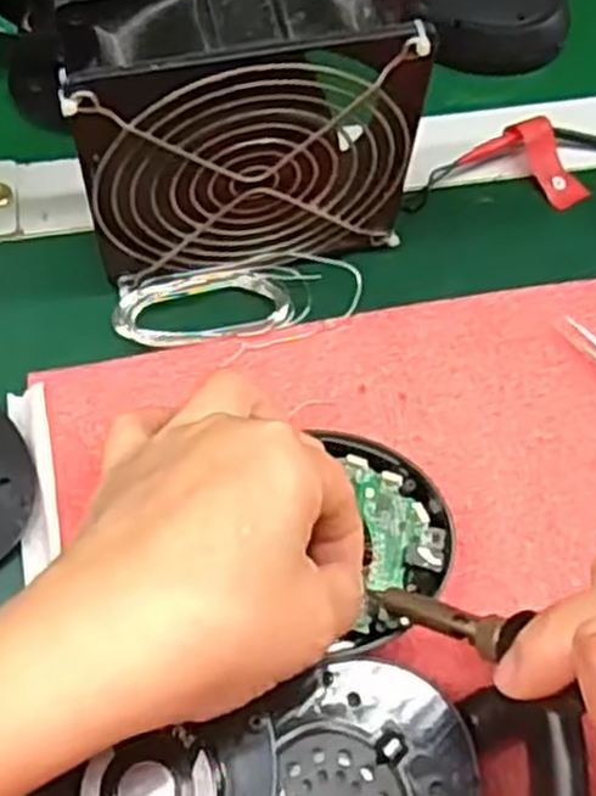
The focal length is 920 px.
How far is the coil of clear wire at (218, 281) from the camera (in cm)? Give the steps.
Endpoints: (111, 319), (364, 284)
Real size ≈ 10.2 cm
Size in pixels = √((364 - 111)² + (319 - 284)²) = 255 px
Depth = focal length · real size / size in pixels = 920 · 10.2 / 255 = 36.8 cm
